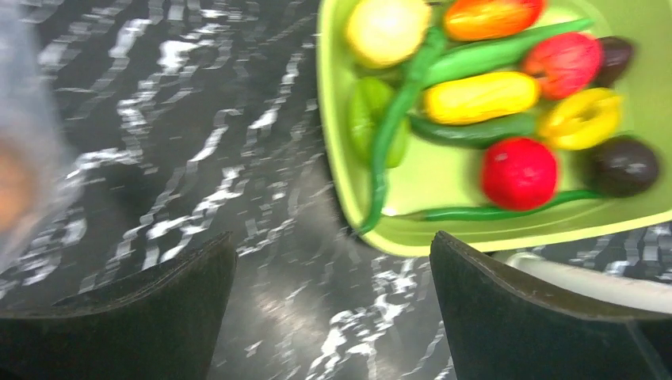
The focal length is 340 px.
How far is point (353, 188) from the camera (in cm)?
30.8
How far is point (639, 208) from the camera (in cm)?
33.6
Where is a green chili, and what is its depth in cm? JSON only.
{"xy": [430, 51], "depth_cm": 34.5}
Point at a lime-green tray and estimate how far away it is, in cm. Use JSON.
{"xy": [433, 181], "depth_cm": 38.1}
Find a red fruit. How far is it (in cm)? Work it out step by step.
Location: (519, 173)
Edges: (516, 210), (522, 138)
Apparent span = √((522 - 516)² + (210 - 138)²) = 72 px
True span ≈ 7.0 cm
Depth = focal length · true span / apparent span = 340 · 7.0 / 72 = 33.1 cm
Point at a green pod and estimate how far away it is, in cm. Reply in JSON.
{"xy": [479, 134], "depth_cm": 36.1}
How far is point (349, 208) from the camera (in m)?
0.298
